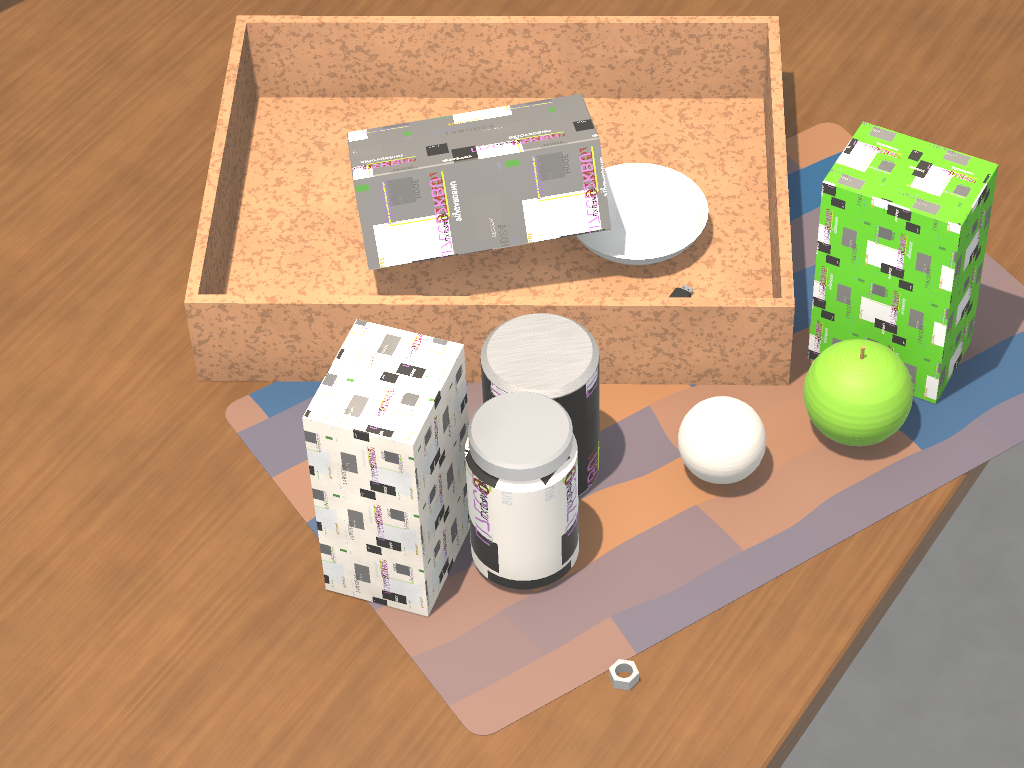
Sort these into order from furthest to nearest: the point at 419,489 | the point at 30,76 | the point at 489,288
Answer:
the point at 30,76
the point at 489,288
the point at 419,489

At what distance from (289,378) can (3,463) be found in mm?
198

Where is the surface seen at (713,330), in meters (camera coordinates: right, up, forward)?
(0.133, 0.035, 1.614)

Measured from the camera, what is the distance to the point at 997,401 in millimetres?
1634

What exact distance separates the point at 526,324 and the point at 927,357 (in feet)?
0.89

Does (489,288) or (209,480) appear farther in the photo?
(489,288)

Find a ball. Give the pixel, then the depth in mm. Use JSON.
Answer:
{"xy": [722, 440], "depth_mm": 1552}

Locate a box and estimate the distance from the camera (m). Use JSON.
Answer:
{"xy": [390, 465], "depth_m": 1.428}

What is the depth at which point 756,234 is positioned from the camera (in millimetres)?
1746

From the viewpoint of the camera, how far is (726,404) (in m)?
1.56

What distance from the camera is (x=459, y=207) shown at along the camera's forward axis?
5.419 feet

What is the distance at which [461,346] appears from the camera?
4.786ft

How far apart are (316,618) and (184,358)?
0.25 m

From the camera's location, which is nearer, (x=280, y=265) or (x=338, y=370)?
(x=338, y=370)

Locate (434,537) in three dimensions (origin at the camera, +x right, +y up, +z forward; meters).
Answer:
(-0.047, -0.094, 1.496)

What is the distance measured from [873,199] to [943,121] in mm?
318

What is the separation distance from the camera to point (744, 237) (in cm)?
174.4

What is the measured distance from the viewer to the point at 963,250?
1546mm

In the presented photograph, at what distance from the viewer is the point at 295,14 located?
6.358 feet
